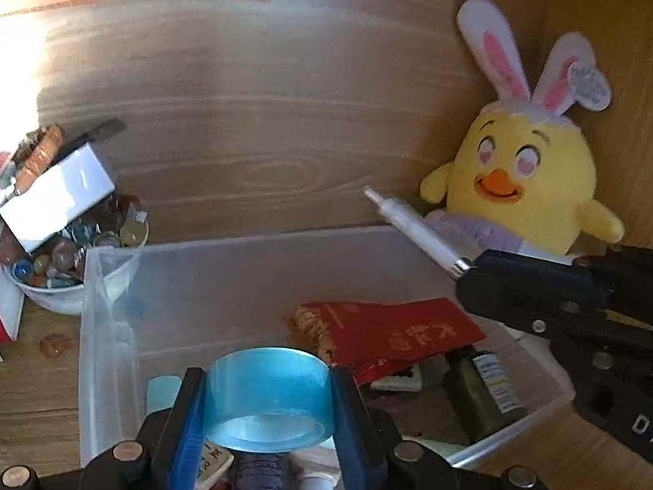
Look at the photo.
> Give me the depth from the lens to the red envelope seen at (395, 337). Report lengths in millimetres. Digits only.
232
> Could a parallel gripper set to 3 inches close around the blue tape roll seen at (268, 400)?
Yes
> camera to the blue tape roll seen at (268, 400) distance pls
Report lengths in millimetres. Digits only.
93
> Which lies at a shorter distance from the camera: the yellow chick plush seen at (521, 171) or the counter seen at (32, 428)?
counter
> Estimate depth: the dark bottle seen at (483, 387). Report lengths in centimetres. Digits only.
19.6
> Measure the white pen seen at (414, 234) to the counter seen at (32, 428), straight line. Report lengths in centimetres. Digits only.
23.3
